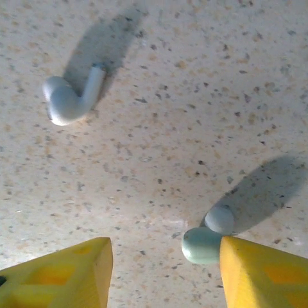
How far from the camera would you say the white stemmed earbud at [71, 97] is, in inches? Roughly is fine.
It's about 4 in away.
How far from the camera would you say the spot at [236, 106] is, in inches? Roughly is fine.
It's about 4 in away.
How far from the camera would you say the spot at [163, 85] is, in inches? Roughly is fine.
It's about 4 in away.
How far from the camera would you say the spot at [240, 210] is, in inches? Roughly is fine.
It's about 4 in away.
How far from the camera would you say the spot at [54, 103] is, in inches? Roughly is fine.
It's about 4 in away.
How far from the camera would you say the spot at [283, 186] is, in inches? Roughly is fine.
It's about 4 in away.
